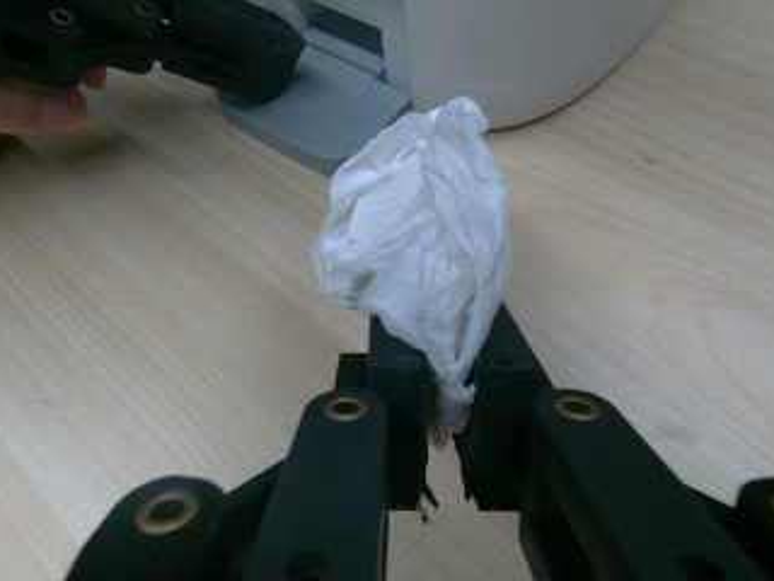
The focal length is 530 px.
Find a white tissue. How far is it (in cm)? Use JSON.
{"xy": [409, 248], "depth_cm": 8.5}
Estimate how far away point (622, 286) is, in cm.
15.0
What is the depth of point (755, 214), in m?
0.158
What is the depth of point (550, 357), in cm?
14.2
